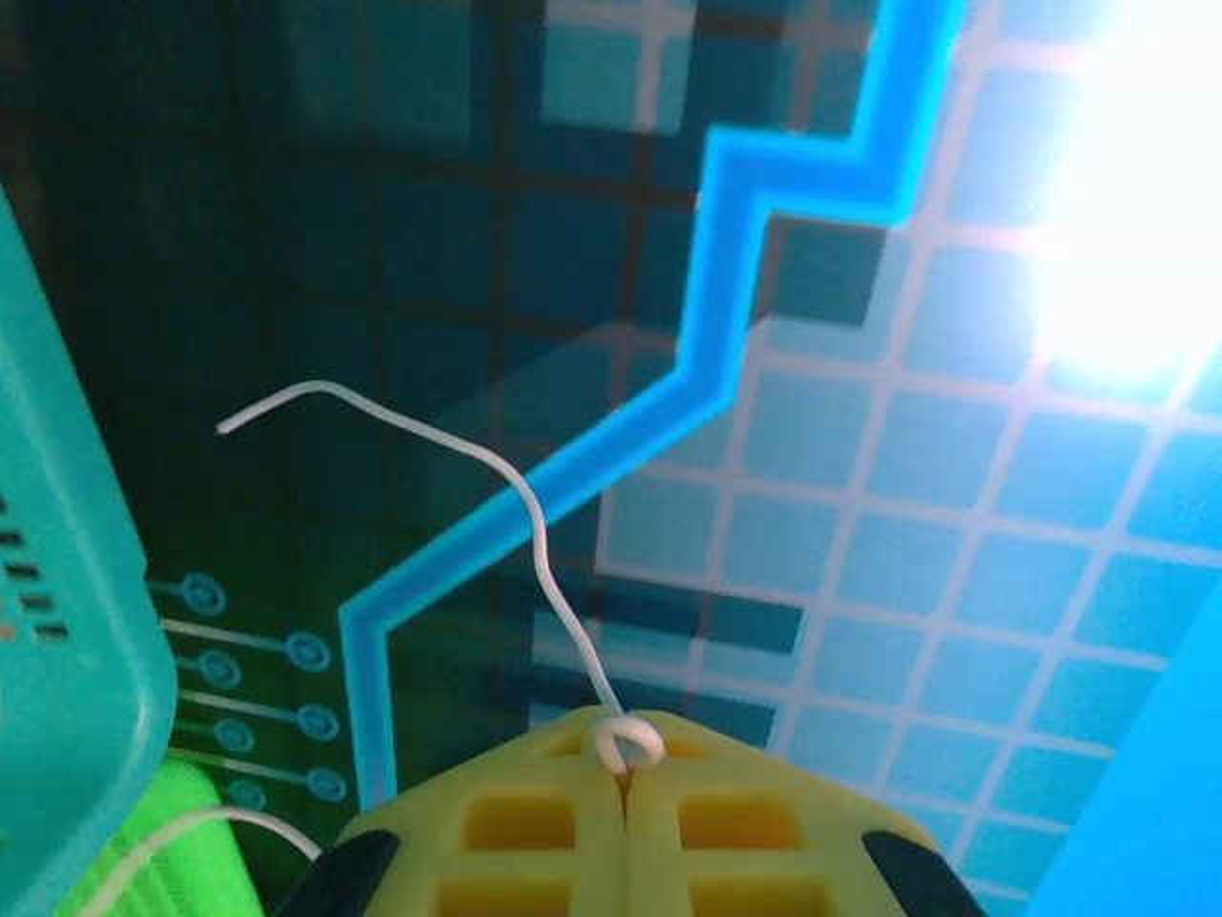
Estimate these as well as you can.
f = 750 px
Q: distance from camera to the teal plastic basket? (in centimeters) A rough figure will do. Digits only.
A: 20
